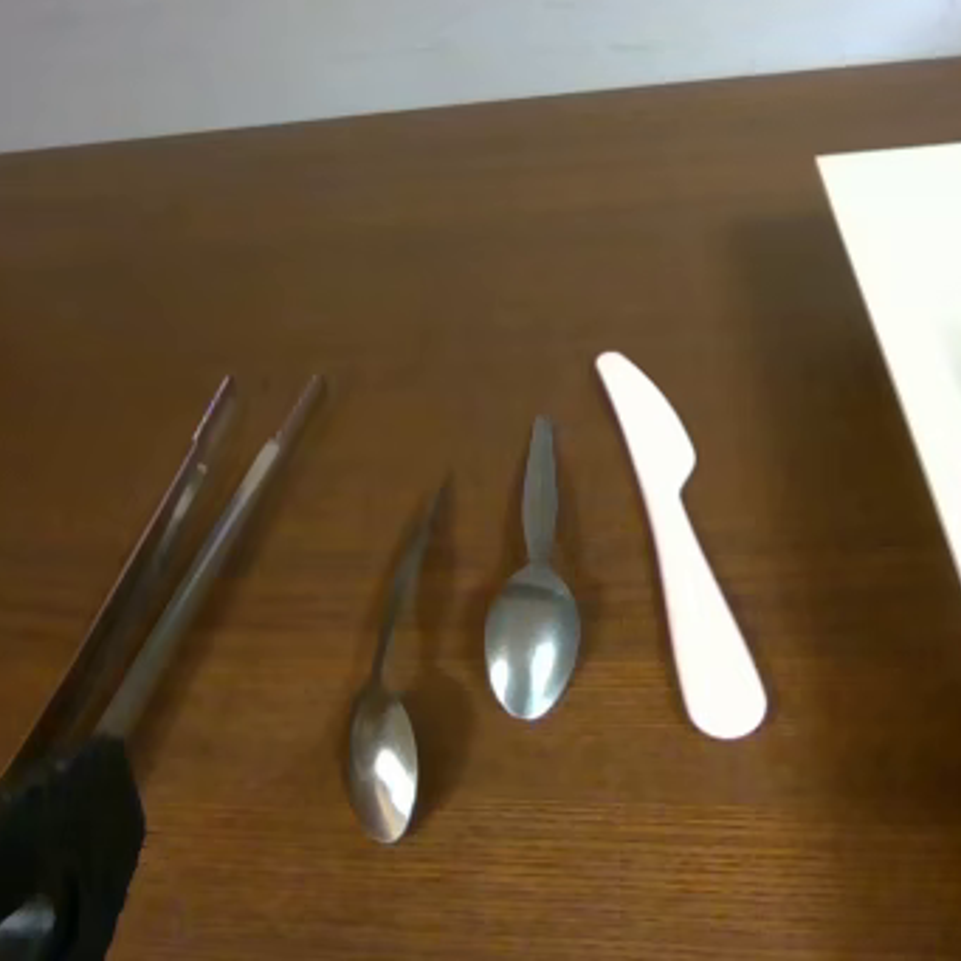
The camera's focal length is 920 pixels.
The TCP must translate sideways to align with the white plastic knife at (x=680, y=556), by 33 millimetres to the right.
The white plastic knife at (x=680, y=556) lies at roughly 297 millimetres from the camera.
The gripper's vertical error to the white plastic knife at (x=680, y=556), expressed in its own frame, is 87 millimetres down.
